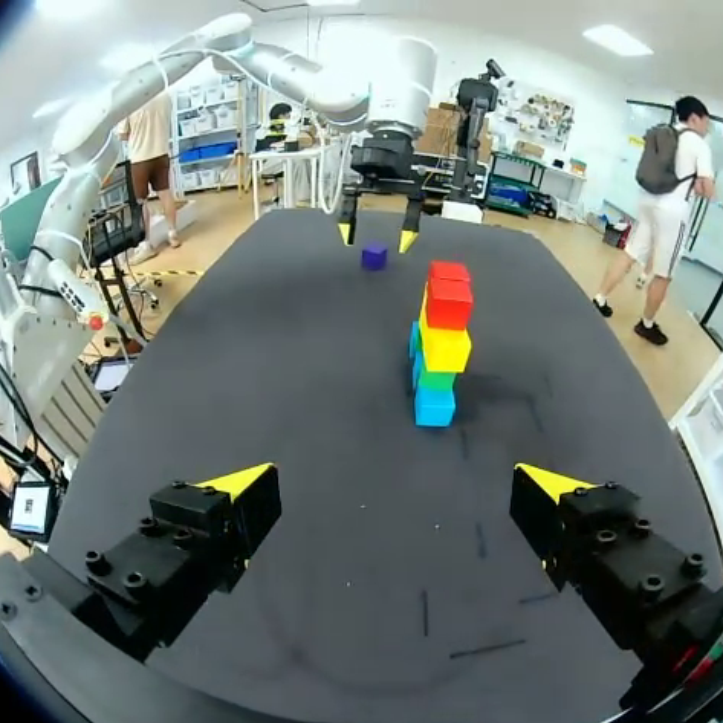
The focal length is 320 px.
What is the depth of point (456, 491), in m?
0.243
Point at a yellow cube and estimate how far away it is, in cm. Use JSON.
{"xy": [447, 347], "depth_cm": 25.0}
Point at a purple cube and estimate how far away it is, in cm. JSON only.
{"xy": [375, 252], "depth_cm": 48.2}
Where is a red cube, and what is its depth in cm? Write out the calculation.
Location: (450, 297)
Edges: (447, 329), (451, 280)
Span in pixels = sqrt((451 - 447)^2 + (329 - 280)^2) = 49 px
Actual span ≈ 3.9 cm
Distance from the camera = focal length * actual span / span in pixels = 320 * 3.9 / 49 = 25.5 cm
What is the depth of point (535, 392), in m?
0.338
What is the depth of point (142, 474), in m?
0.201
